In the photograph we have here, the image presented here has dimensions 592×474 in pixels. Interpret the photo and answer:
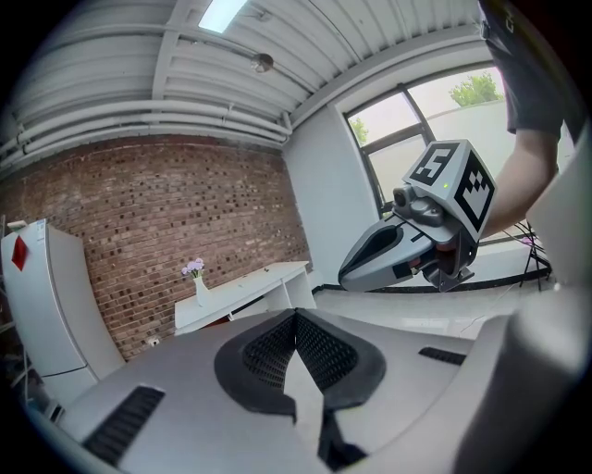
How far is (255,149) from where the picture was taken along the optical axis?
192.2 centimetres

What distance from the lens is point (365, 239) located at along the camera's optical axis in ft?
0.562

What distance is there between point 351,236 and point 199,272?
70.61 inches

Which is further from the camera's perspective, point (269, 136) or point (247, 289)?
point (269, 136)

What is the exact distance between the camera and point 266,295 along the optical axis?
1.510 m

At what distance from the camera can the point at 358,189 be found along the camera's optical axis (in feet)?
5.459

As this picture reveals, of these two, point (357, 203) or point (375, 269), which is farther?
point (357, 203)

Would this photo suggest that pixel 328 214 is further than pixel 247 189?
Yes

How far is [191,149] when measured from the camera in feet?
4.176

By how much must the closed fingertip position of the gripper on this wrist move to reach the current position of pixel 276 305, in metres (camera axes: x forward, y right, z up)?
(1.307, -0.222, -0.682)

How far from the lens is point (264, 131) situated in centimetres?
168.1

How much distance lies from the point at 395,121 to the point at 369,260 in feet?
7.620

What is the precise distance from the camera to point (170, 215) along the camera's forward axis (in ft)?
3.600

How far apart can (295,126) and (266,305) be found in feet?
8.717

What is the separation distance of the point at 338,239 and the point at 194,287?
6.198ft

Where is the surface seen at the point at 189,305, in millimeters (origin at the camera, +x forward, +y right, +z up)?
(878, -838, -542)

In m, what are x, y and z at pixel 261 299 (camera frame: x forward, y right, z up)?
(1.531, -0.404, -0.730)

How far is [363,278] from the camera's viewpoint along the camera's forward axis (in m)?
0.131

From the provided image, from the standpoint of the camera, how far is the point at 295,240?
87.18 inches

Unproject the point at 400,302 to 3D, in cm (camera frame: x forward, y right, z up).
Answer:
(136.6, 124.9, -78.5)

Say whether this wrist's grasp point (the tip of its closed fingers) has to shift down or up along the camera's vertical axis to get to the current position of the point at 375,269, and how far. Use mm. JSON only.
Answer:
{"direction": "up", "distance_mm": 21}

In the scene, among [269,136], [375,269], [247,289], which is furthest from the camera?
[269,136]

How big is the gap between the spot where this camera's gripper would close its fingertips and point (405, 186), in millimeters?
170

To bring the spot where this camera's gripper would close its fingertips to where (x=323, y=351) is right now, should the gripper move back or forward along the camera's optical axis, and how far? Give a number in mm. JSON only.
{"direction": "back", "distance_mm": 42}

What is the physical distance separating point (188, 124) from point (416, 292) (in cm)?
340.9

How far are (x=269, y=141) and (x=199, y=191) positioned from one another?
132.5 centimetres

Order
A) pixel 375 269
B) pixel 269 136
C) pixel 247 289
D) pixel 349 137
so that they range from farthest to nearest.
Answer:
pixel 269 136
pixel 349 137
pixel 247 289
pixel 375 269
